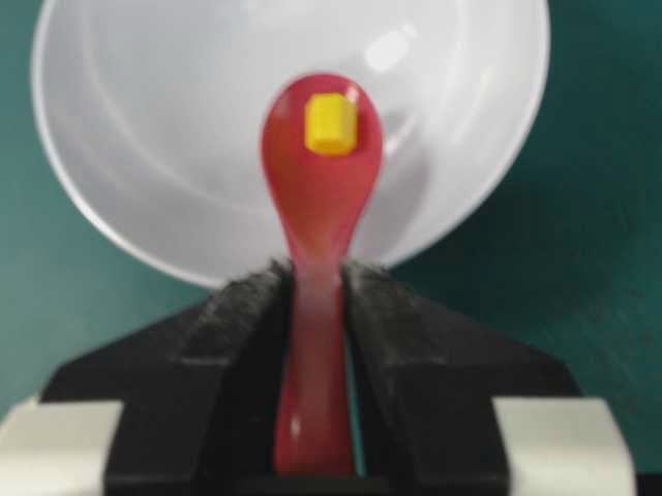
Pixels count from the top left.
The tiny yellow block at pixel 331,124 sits 18.1 cm from the camera.
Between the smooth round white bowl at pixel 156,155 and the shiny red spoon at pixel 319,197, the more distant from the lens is the smooth round white bowl.
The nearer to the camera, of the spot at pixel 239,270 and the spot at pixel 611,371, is the spot at pixel 611,371.
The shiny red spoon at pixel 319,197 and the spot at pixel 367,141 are 2.5 cm apart.
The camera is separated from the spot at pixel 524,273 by 23.1 cm.
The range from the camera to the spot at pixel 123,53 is 23.5 cm.
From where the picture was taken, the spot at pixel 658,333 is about 21.9 cm away.
